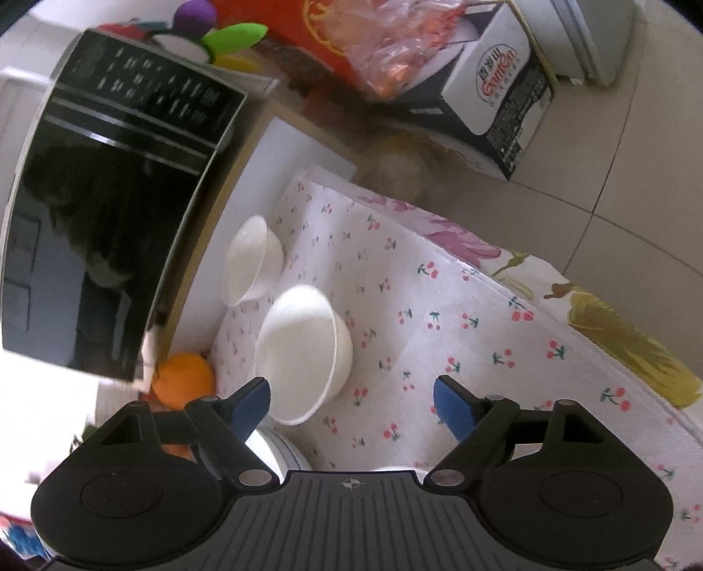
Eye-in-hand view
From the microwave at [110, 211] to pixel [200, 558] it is forty-two centimetres.
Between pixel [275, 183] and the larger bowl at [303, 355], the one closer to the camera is the larger bowl at [303, 355].
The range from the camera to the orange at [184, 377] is forty-two centimetres.
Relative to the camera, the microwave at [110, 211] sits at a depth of thirty-one centimetres.
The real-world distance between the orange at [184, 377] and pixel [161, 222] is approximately twenty-two centimetres.
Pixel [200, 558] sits three centimetres from the camera.
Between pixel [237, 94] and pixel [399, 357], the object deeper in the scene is pixel [237, 94].
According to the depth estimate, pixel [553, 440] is six centimetres from the camera.
